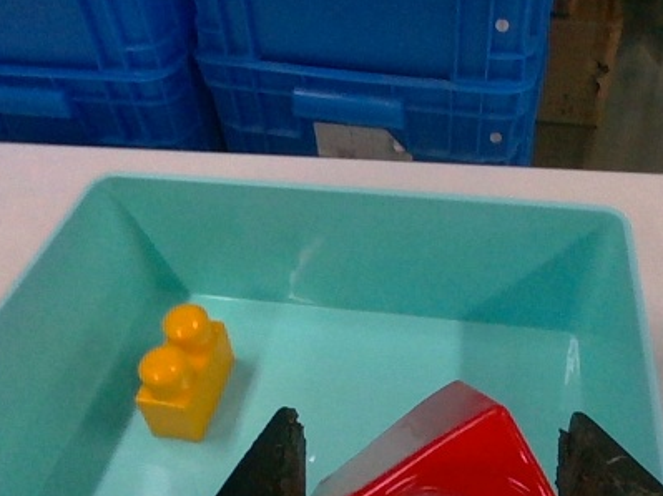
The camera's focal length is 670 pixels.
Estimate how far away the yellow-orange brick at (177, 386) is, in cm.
38.2
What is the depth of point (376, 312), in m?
0.448
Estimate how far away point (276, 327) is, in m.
0.443
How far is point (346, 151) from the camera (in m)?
0.656
